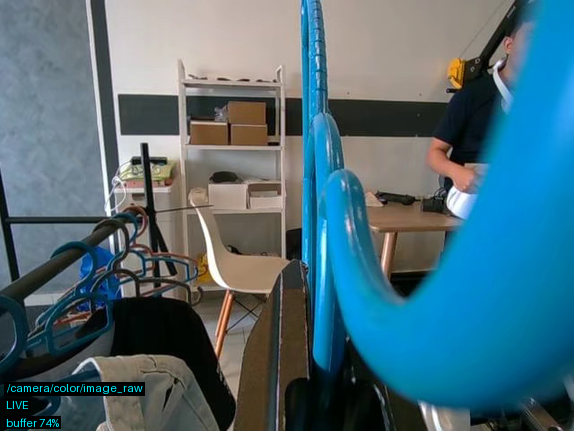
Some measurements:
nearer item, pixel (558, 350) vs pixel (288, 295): pixel (558, 350)
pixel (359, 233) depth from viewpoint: 6.1 centimeters
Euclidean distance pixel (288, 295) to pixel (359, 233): 2.7 centimeters
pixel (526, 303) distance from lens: 4.6 centimeters
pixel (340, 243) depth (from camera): 6.0 centimeters
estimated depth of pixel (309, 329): 7.3 centimeters
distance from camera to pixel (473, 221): 5.0 centimeters
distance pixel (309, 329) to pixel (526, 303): 3.9 centimeters
